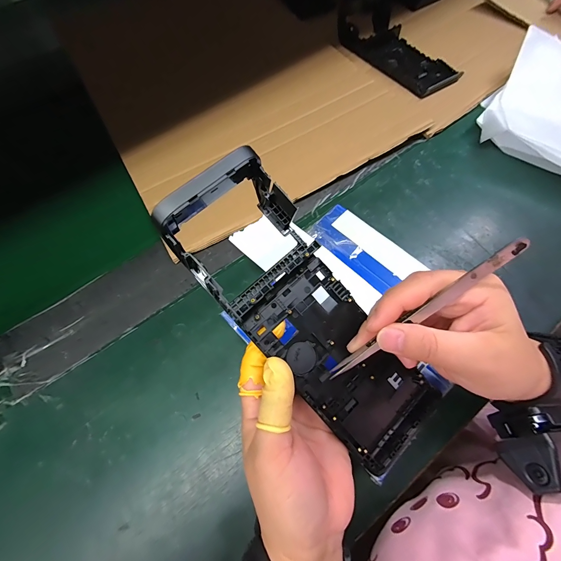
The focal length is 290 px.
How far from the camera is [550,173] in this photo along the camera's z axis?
1.209 feet

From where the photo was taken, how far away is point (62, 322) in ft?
1.012

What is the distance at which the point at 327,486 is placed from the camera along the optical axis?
17.7 centimetres

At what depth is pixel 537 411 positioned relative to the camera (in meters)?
0.186

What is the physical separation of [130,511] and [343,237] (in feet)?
1.044

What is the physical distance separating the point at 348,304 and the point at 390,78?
416mm

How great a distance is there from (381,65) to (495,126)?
21.0 centimetres

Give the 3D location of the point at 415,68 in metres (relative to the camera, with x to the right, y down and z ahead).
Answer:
(0.206, -0.323, 0.441)

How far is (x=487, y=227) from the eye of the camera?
1.123 feet

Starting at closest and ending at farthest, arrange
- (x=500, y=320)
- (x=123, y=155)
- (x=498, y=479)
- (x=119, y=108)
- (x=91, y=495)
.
1. (x=500, y=320)
2. (x=498, y=479)
3. (x=91, y=495)
4. (x=123, y=155)
5. (x=119, y=108)

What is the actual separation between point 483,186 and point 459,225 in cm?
7.2

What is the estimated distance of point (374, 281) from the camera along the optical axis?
0.306 m

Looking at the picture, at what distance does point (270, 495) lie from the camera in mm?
158

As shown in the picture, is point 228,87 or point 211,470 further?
point 228,87

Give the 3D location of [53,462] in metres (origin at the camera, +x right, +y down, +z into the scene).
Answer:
(-0.196, 0.156, 0.257)

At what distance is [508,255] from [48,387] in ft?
1.257

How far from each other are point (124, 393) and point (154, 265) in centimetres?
13.3

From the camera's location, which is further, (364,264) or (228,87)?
(228,87)

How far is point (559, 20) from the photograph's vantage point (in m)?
0.493

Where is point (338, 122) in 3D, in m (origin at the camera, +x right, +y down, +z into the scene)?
(0.081, -0.222, 0.407)

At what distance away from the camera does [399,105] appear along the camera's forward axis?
41.4 centimetres

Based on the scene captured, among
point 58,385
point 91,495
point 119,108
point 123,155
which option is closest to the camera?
point 91,495

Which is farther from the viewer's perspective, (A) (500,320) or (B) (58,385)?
(B) (58,385)
